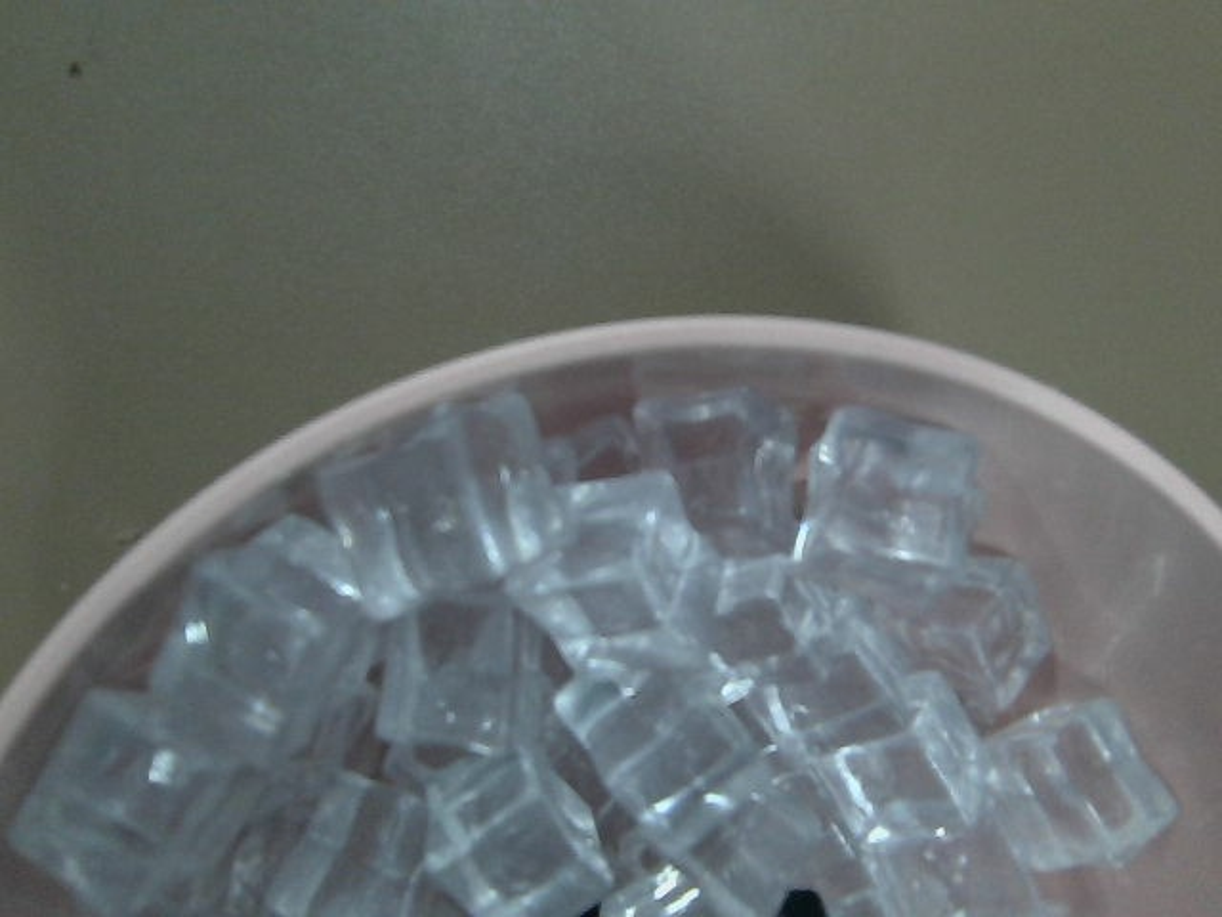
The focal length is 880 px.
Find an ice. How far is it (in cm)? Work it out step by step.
Position in the image: (1075, 788)
Edges: (1004, 829), (1140, 754)
Size in pixels = √((1140 − 1004)² + (829 − 754)²) = 155 px
Real size ≈ 2.7 cm
Distance = focal length × real size / size in pixels = 880 × 2.7 / 155 = 15.3 cm
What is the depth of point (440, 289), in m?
0.193
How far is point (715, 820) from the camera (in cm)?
14.5
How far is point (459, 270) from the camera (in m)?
0.193
